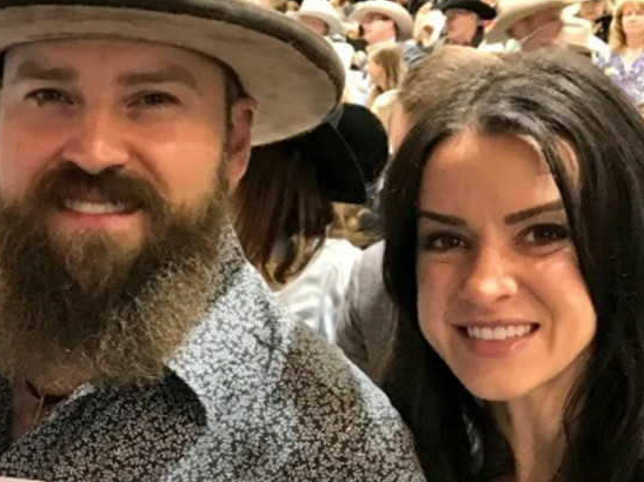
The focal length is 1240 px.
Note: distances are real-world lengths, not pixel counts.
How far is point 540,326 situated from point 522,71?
0.96 ft

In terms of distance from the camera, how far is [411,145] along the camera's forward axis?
4.97 ft

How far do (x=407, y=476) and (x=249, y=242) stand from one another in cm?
145

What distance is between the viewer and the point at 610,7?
10.1m

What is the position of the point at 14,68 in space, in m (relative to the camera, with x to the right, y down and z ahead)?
(-0.37, -0.21, 1.49)

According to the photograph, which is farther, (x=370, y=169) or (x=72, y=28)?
(x=370, y=169)

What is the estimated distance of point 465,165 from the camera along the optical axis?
1434mm

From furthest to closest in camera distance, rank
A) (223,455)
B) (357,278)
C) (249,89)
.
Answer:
(357,278), (249,89), (223,455)

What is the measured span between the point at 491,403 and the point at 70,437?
0.54m

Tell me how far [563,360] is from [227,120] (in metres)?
0.50

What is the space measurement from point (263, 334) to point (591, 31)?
7.15 metres

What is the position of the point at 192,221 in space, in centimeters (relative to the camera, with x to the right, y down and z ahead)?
(-15, -2, 147)

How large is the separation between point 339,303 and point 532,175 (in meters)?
1.50

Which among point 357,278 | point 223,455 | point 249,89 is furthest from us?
point 357,278

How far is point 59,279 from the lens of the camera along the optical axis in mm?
1445

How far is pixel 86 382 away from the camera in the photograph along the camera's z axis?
141 centimetres

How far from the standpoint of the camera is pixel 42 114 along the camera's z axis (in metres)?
1.46

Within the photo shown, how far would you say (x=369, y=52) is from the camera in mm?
9422

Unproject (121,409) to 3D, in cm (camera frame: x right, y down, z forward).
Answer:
(-23, 19, 139)

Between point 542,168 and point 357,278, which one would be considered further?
point 357,278

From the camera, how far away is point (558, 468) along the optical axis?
1515mm

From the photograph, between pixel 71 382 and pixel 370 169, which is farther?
pixel 370 169

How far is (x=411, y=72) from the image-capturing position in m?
2.83
